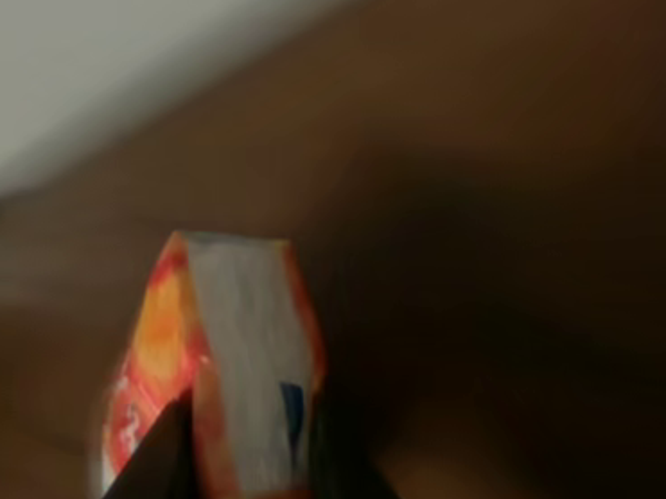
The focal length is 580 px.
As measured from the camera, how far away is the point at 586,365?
0.326 feet

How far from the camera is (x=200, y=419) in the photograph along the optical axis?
7.8 centimetres

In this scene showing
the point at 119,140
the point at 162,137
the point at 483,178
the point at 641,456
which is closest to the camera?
the point at 641,456

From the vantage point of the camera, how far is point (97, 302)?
20.3 cm

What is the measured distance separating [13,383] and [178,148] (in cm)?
14.0

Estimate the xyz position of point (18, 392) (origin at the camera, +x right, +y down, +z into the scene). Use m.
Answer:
(-0.134, 0.062, 0.233)

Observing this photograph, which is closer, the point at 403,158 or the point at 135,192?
the point at 403,158

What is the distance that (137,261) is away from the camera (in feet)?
0.623

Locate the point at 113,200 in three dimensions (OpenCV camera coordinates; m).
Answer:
(-0.082, -0.018, 0.208)

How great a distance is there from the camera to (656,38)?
10.0 cm

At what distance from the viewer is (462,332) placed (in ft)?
0.371

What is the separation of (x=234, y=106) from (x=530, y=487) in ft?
0.403

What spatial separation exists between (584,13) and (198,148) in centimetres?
11.1

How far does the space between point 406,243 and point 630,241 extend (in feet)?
0.131

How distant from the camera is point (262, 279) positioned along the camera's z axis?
92 mm

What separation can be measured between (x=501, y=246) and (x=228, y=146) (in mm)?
88

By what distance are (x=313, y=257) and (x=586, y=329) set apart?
0.060 m

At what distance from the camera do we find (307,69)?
0.499 feet

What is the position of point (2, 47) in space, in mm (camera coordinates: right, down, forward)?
(-111, -69, 181)

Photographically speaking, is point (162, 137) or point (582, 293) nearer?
point (582, 293)

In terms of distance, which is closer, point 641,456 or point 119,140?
point 641,456

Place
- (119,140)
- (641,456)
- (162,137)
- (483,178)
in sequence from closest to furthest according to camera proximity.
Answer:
1. (641,456)
2. (483,178)
3. (162,137)
4. (119,140)

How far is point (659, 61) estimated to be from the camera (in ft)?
0.326
